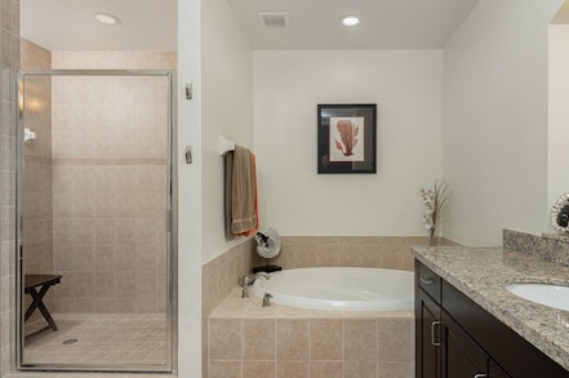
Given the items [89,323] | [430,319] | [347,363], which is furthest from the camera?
[89,323]

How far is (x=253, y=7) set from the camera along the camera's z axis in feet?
8.75

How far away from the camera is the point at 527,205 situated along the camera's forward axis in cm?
195

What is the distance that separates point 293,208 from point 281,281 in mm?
695

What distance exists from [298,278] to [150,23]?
7.69 ft

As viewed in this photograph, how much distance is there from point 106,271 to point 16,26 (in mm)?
1531

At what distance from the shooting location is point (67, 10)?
2.76 metres

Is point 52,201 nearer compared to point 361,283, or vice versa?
point 52,201

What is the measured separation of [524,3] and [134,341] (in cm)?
295

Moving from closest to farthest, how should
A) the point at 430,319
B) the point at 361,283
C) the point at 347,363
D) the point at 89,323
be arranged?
1. the point at 430,319
2. the point at 347,363
3. the point at 89,323
4. the point at 361,283

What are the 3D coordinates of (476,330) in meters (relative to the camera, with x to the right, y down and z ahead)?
(0.62, 0.46, 1.17)

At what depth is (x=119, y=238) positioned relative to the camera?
2.52 metres

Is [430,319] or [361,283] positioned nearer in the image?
[430,319]

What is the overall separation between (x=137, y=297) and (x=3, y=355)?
0.74 metres

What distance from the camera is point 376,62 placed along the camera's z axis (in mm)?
3424

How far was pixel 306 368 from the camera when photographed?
2057mm

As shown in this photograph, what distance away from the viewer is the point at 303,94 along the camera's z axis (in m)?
3.44

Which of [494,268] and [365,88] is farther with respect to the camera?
[365,88]

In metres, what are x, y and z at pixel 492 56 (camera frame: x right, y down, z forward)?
(1.30, -0.82, 2.38)

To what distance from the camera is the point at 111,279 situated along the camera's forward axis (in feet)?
8.06

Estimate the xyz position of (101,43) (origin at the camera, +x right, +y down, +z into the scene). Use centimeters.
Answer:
(-158, -125, 332)

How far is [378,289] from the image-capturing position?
3.10 metres

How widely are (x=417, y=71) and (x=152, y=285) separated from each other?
9.28ft
